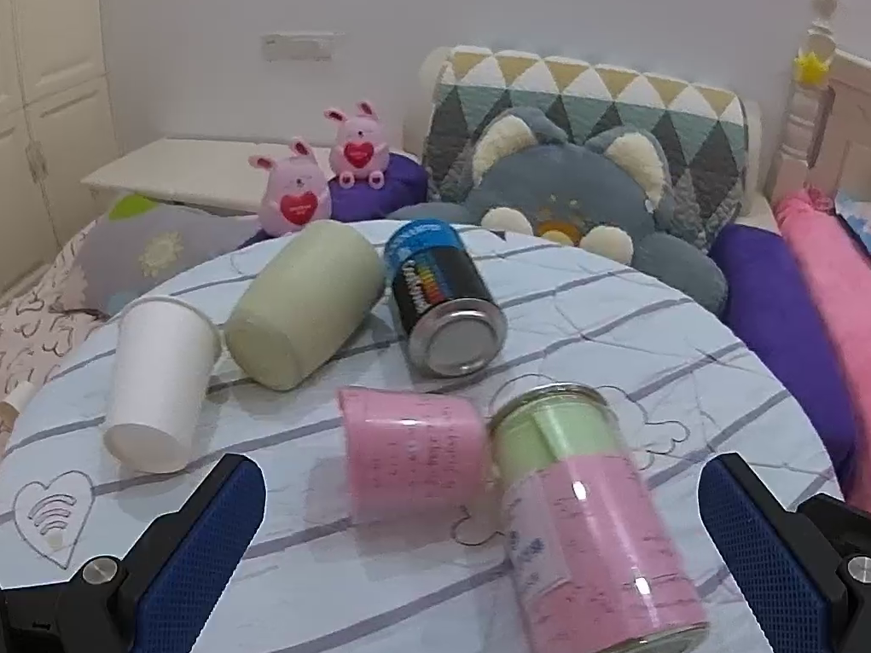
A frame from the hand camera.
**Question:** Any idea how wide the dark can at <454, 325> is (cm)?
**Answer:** 6cm

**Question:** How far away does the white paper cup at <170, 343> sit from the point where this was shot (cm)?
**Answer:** Roughly 26cm.

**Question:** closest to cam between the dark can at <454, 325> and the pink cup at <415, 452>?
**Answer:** The pink cup, by the look of it.

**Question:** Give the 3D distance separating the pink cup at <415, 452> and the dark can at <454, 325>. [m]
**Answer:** My estimate is 0.10m.

